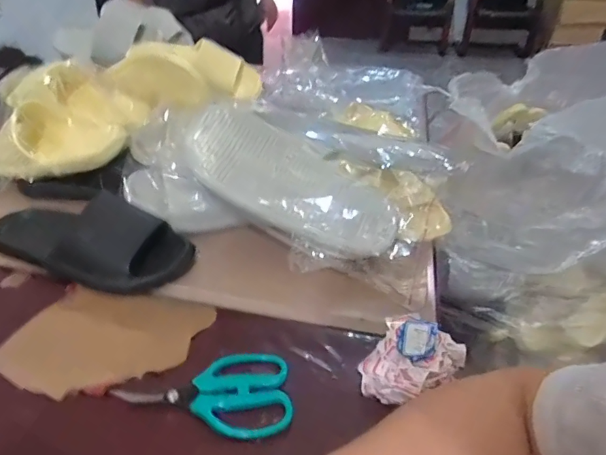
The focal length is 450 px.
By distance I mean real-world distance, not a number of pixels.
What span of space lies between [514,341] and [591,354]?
164 mm

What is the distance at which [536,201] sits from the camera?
0.88 meters

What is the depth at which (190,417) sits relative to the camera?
0.38 metres

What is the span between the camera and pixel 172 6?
1652mm

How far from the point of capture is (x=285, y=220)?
0.51 metres

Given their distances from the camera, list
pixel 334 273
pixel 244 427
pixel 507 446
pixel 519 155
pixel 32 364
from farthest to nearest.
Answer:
pixel 519 155 > pixel 334 273 > pixel 32 364 > pixel 244 427 > pixel 507 446

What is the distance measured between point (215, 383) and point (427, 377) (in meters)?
0.18

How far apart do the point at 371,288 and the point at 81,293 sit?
32.4 cm

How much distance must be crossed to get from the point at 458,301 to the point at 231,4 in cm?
144.4

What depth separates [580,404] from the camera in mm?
292

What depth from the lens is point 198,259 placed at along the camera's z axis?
0.56 metres

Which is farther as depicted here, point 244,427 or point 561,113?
point 561,113

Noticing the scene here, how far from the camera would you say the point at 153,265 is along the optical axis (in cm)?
54.8

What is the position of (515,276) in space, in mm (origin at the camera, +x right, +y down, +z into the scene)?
(450, 104, 1009)

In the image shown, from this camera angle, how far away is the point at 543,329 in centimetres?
101.6

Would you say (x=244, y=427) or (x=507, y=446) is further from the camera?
(x=244, y=427)

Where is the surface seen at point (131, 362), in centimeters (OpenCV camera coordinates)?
(-16.6, 13.1, 42.7)

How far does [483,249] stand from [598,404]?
73.3 centimetres

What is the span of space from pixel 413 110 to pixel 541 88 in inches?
16.37

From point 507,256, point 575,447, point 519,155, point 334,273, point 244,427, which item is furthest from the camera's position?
point 507,256

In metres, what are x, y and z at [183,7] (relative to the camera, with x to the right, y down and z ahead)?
(-0.436, -0.801, 1.630)

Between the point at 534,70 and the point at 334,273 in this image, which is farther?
the point at 534,70

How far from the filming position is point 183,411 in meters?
0.38
